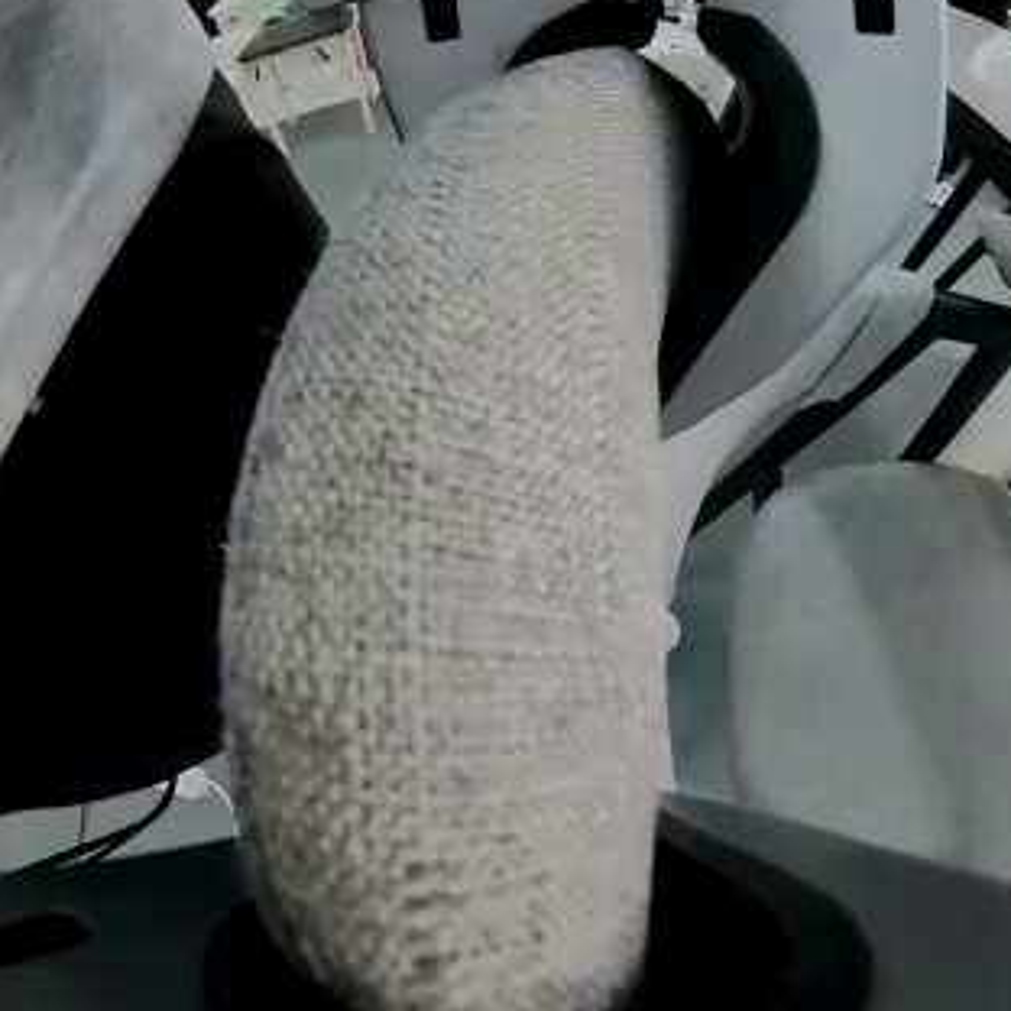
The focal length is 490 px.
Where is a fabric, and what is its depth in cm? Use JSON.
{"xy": [445, 562], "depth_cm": 6.1}
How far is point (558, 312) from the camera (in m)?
0.073
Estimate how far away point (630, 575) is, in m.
0.077
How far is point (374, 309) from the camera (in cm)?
6.4
